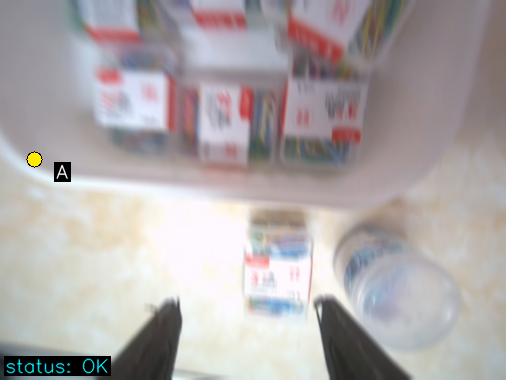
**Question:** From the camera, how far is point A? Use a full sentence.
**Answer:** Measured from the camera, point A is 124 mm away.

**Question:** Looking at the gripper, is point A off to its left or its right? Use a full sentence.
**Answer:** Measured against the claw, point A lies left.

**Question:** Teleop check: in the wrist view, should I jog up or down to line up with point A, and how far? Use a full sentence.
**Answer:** In the gripper frame, the vertical correction needed to align with point A is 49 mm up.

